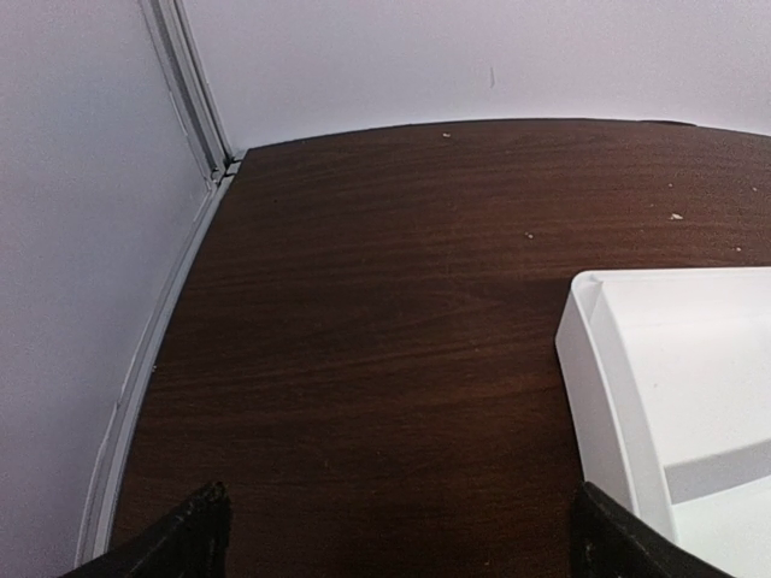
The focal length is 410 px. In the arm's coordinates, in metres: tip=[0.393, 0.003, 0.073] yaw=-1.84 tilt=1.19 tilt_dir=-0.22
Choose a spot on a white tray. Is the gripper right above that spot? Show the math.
White tray: pixel (665, 349)
Where the gripper would land: (418, 546)
Gap right in the image ≈ 0.131 m
Gap up in the image ≈ 0.079 m
Image right, in the arm's axes = (cos(yaw), sin(yaw)) = (cos(-1.84), sin(-1.84)) = (-0.266, -0.964)
Image up, in the arm's axes = (-sin(yaw), cos(yaw)) = (0.964, -0.266)
Move = gap right * image right + gap up * image up = 0.131 * (-0.266, -0.964) + 0.079 * (0.964, -0.266) = (0.041, -0.147) m
Goal = tip + move = (0.393, 0.003) + (0.041, -0.147) = (0.434, -0.144) m
Length of the move = sqrt(0.041^2 + (-0.147)^2) = 0.153 m
Lined up (within 0.02 m)? 0.153 >= 0.02, so no
